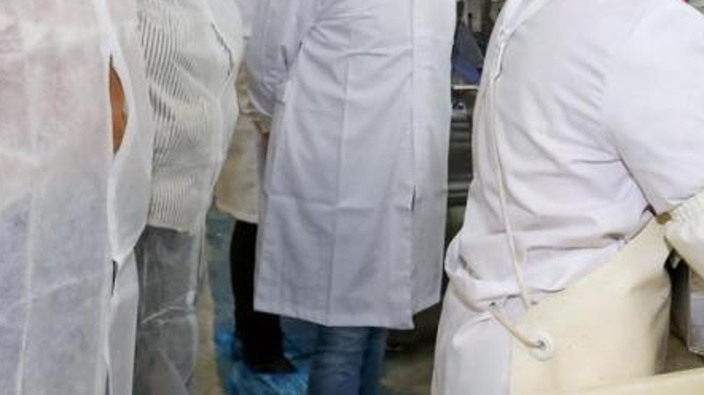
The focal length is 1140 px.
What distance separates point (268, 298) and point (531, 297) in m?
1.36

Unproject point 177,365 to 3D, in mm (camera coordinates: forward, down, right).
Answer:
(2188, 312, -318)

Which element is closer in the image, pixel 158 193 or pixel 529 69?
pixel 529 69

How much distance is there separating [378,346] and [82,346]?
51.6 inches

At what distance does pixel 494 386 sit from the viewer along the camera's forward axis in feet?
5.07

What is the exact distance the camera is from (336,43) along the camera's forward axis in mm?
2641

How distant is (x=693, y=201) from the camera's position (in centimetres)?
127

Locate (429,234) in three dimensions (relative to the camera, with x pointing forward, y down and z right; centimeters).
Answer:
(271, 9, 18)

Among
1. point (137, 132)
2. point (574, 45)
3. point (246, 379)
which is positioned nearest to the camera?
point (574, 45)

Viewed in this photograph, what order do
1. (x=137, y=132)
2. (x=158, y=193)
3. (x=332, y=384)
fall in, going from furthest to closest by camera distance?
(x=332, y=384) → (x=158, y=193) → (x=137, y=132)

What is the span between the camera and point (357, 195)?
2.67m

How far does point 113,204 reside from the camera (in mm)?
1613

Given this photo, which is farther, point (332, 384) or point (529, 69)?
point (332, 384)

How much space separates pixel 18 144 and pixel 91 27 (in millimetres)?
179

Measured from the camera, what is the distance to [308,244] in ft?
8.88

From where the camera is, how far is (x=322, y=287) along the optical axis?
269 cm

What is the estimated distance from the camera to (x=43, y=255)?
1.52 m

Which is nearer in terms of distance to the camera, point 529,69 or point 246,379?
point 529,69

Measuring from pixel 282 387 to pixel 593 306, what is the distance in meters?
1.99

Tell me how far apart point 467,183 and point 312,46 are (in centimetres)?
88

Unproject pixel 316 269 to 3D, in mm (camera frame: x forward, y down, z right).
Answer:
(2697, 169, -80)

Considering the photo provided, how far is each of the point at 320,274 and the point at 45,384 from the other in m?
1.19

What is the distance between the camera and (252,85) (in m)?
2.94
